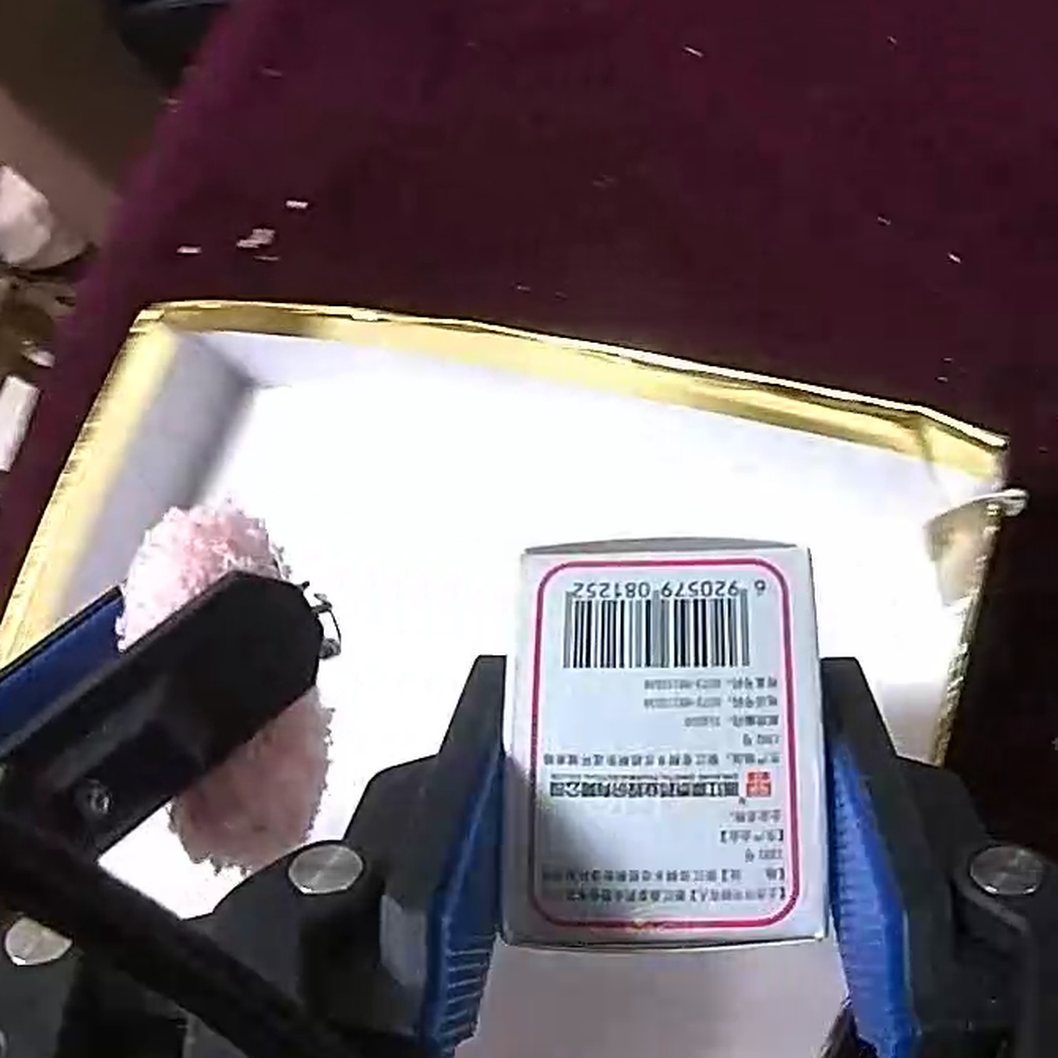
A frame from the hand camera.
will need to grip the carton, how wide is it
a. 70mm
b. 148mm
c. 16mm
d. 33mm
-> d
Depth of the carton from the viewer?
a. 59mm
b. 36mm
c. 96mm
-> c
